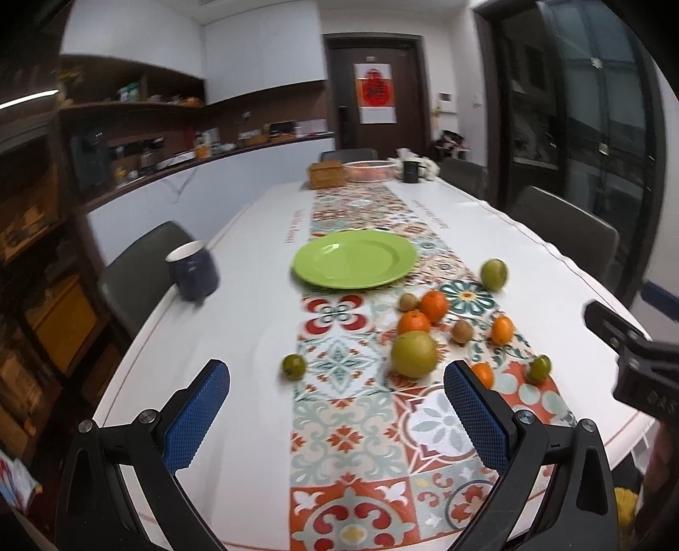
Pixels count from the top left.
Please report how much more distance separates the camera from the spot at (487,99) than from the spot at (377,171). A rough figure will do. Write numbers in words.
three hundred eight millimetres
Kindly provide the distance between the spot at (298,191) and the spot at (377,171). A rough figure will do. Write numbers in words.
three hundred sixty-seven millimetres
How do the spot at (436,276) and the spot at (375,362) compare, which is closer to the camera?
the spot at (375,362)
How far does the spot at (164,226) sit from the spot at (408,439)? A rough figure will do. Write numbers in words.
seven hundred twenty millimetres
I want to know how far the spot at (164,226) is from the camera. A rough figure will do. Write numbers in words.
five hundred eighty-one millimetres
